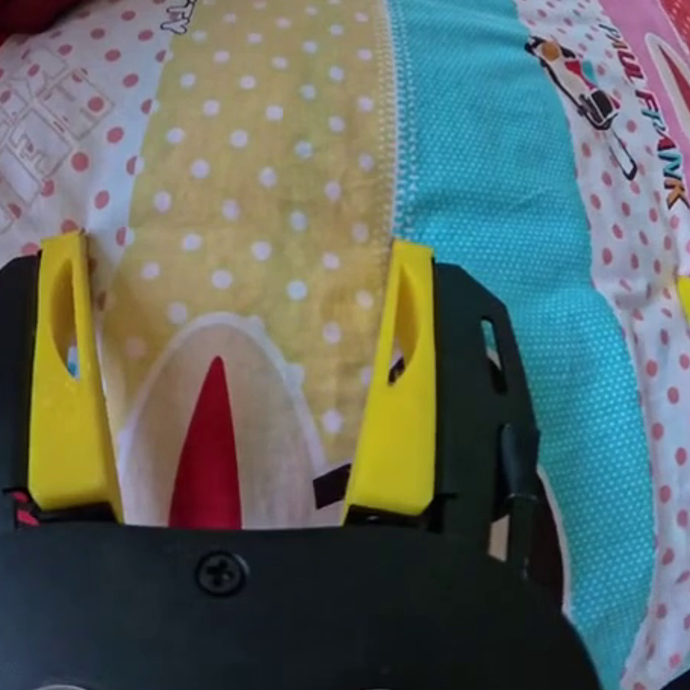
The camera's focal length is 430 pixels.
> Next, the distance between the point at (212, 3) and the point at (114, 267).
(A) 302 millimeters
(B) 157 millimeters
(B)
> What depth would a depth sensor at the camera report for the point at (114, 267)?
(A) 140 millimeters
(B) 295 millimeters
(A)
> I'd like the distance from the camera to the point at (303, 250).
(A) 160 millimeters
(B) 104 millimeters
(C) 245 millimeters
(A)
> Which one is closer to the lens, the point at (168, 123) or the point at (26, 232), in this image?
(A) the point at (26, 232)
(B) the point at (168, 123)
(A)
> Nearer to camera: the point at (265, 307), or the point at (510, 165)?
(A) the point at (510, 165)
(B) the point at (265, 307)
(B)
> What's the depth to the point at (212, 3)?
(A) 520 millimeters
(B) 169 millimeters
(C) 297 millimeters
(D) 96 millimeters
(B)
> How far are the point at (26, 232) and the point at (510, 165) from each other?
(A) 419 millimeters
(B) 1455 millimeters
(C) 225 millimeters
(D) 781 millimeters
(C)
